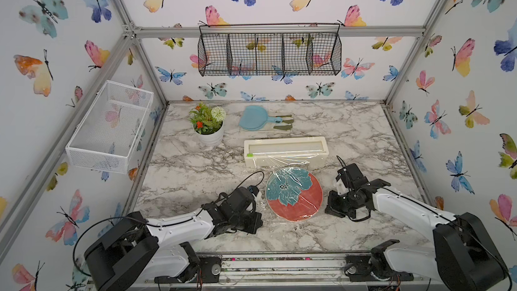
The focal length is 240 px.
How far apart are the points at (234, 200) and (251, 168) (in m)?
0.311
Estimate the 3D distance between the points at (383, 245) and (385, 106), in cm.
79.6
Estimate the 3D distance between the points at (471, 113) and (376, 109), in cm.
46.2
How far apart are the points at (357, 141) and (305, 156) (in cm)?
30.1
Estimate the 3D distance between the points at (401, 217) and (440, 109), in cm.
57.8
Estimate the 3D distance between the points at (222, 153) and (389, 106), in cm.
91.2
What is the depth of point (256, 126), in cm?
110.0
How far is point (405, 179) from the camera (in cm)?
96.0
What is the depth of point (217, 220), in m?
0.619
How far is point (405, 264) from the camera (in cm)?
58.4
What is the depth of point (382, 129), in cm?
112.7
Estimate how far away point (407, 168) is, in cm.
99.3
